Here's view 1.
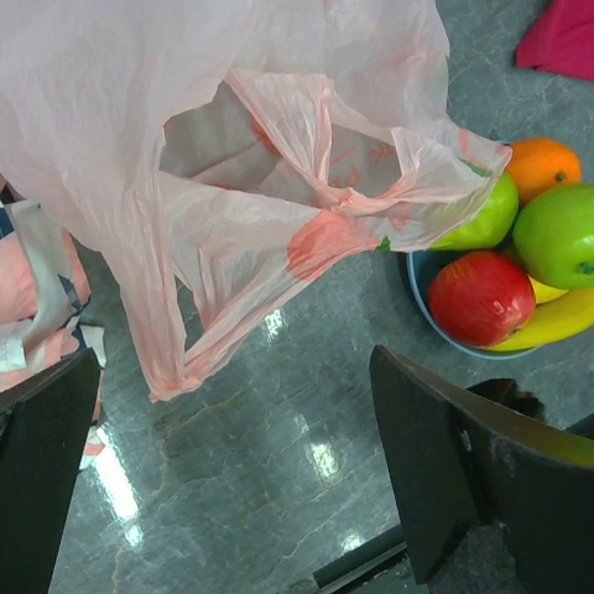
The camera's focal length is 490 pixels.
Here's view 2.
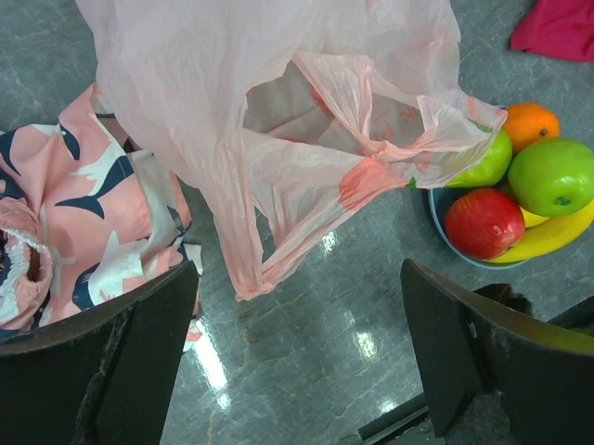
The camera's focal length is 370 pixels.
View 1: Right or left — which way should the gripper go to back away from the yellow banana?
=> Left
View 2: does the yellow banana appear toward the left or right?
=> Right
